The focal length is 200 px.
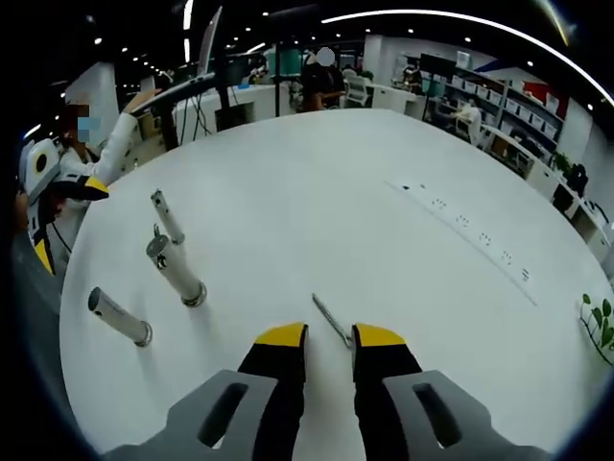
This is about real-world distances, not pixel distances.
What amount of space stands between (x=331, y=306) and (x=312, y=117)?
0.574 meters

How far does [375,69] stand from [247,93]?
14.239 feet

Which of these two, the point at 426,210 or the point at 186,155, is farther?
the point at 186,155

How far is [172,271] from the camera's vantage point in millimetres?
112

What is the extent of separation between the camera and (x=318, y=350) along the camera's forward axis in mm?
125

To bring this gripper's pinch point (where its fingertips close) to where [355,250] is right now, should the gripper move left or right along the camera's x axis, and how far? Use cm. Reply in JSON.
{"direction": "right", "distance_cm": 2.9}

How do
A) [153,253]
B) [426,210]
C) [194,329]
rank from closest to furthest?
[153,253]
[194,329]
[426,210]

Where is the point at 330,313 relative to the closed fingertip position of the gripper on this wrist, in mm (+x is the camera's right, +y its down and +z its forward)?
(4, -2, 20)

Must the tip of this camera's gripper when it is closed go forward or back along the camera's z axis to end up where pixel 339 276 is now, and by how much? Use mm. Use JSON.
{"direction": "forward", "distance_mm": 45}

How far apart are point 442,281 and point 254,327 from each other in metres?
0.170

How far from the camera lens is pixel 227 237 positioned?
0.641 ft

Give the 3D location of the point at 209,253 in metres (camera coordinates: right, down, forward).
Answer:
(-0.109, 0.018, 0.180)

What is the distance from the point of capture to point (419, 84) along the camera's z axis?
113.19 inches

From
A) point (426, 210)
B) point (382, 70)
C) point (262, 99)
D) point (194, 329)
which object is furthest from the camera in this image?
point (382, 70)

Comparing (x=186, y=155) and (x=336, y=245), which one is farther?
(x=186, y=155)

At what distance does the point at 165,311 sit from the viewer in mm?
131

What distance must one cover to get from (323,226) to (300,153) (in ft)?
0.638

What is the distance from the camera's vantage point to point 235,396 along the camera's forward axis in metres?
0.047

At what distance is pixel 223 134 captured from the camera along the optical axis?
0.445 metres

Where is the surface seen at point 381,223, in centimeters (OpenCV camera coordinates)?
(6.8, -1.2, 21.9)

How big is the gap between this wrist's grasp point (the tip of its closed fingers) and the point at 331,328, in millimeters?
14

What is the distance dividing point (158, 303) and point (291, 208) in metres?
0.176

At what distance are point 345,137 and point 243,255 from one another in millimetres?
358

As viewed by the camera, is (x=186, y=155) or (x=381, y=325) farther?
(x=186, y=155)

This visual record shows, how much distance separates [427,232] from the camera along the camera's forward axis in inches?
8.30

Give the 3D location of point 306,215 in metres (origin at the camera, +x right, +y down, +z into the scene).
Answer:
(-0.015, -0.021, 0.223)

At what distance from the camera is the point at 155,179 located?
29.6cm
